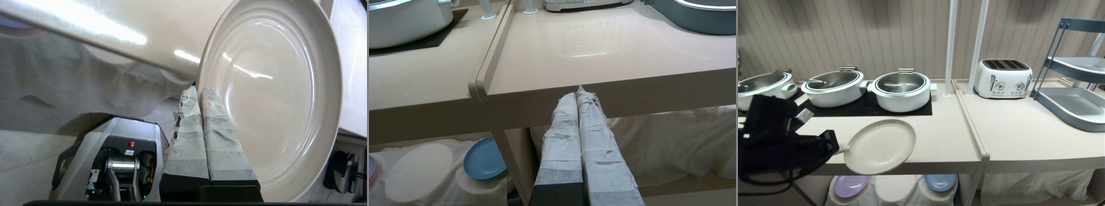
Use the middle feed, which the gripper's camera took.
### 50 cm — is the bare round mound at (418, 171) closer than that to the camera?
no

